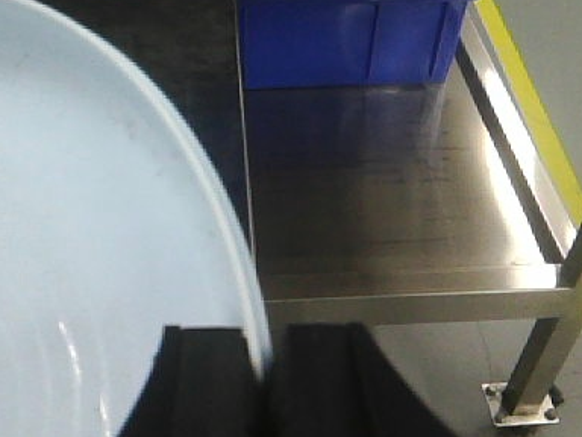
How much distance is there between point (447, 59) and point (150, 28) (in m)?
0.760

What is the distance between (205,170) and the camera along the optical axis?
0.446 feet

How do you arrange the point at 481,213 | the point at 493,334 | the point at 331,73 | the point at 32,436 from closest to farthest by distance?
the point at 32,436 < the point at 481,213 < the point at 331,73 < the point at 493,334

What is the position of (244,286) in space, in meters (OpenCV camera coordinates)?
(-0.007, 0.011, 0.120)

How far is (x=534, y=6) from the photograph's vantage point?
6.785 ft

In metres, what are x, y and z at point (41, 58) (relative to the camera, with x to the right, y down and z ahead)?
(-0.054, -0.035, 0.161)

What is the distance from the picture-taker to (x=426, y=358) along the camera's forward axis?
4.195 feet

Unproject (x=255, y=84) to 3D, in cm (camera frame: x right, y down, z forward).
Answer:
(-5.8, -22.0, 121.4)

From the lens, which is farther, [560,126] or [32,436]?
[560,126]

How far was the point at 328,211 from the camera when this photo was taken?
1.035 m

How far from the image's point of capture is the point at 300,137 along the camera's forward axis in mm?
1154

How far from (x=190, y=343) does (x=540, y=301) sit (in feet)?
2.928

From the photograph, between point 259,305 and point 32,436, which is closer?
point 259,305

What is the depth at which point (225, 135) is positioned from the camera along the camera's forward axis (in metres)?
0.465

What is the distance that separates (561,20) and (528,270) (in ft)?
4.266

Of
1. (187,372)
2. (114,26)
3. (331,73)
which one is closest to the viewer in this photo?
(187,372)

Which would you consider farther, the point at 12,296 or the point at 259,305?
the point at 12,296

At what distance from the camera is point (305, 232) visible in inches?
39.61

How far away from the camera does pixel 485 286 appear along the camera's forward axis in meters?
0.928

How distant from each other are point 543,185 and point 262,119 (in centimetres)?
42.9

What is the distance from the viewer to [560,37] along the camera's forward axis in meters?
1.965

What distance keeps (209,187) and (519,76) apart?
6.046 feet

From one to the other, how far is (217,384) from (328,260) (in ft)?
2.862
